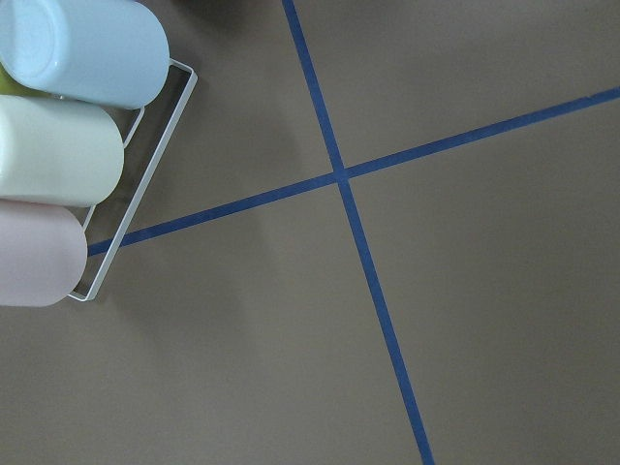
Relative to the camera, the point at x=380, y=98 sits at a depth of 0.409m.
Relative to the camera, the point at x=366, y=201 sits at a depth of 0.405m.
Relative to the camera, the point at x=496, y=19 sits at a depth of 0.409m.
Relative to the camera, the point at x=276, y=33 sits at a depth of 0.415m.
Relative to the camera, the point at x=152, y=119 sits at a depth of 0.413m.
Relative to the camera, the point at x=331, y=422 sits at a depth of 0.397m.
